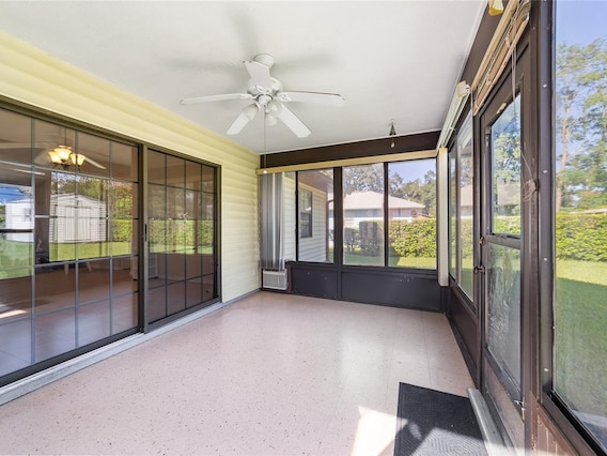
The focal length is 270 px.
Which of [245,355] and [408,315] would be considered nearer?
[245,355]

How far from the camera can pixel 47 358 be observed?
2242 millimetres

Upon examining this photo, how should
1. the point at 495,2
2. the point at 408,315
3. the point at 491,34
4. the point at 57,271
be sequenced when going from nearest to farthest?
the point at 495,2 < the point at 491,34 < the point at 57,271 < the point at 408,315

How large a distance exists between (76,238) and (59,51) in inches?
61.7

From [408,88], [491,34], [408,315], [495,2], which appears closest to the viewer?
[495,2]

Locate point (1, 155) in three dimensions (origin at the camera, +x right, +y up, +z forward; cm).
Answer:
(-232, 55, 198)

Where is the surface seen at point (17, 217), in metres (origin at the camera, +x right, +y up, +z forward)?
(-2.28, 0.08, 2.06)

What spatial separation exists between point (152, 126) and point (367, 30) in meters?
2.48

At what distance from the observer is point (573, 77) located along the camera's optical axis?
1.06 metres

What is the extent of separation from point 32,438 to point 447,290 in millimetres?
4423

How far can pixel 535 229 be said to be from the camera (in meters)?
1.20

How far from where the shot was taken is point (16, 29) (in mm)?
1860

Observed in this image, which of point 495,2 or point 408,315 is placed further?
point 408,315

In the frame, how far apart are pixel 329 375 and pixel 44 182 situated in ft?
9.68

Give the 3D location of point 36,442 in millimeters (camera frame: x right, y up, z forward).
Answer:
(-1600, -1284, 1555)

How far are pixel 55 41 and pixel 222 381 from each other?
2.97 m

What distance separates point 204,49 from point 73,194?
5.83 ft

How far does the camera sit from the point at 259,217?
5.20 meters

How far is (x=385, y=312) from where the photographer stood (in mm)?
4107

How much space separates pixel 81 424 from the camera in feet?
5.60

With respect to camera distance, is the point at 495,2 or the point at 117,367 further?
the point at 117,367

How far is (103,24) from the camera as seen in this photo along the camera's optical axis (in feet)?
6.05

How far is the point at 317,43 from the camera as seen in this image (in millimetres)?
2087
